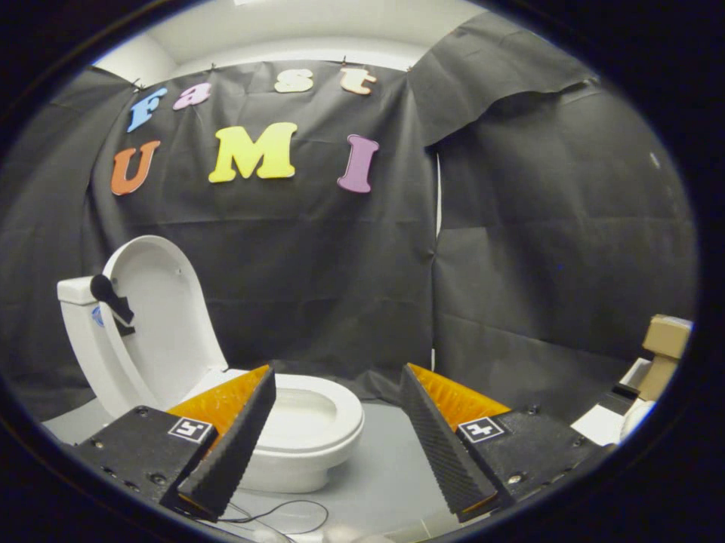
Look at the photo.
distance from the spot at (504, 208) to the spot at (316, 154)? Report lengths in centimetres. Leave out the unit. 81.5
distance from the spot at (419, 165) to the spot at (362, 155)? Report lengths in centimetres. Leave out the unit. 26.6
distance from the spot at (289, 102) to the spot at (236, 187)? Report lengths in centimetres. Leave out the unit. 57.0
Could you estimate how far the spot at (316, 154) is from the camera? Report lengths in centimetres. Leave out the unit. 95.7
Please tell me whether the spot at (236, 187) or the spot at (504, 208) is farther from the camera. spot at (236, 187)
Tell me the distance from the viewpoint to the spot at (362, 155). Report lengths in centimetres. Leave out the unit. 99.8
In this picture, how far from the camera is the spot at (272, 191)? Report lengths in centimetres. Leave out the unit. 94.7
